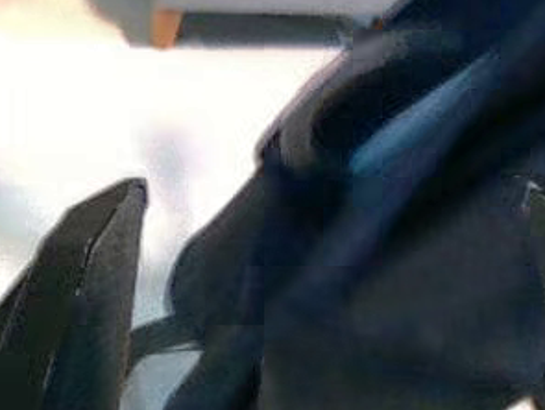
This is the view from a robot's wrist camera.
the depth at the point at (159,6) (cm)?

I'd say 84.7 cm.

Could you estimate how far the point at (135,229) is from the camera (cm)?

About 10.7 cm from the camera.

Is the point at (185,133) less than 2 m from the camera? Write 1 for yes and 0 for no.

1

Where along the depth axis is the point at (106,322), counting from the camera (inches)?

About 3.5 in from the camera.

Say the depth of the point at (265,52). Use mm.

Roughly 1026 mm.

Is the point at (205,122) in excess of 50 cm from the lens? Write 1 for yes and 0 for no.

1

